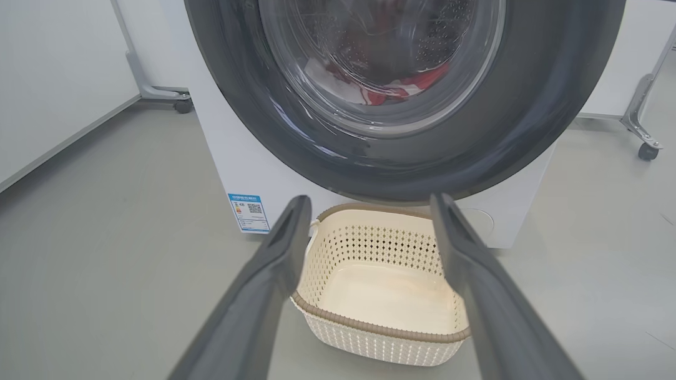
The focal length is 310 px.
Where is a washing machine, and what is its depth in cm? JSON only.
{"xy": [394, 51], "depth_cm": 44.7}
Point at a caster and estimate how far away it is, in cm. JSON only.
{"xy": [647, 153], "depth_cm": 94.3}
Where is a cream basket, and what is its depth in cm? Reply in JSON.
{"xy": [375, 299], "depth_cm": 55.1}
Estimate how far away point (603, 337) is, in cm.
50.4
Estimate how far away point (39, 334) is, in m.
0.48
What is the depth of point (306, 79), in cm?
45.7
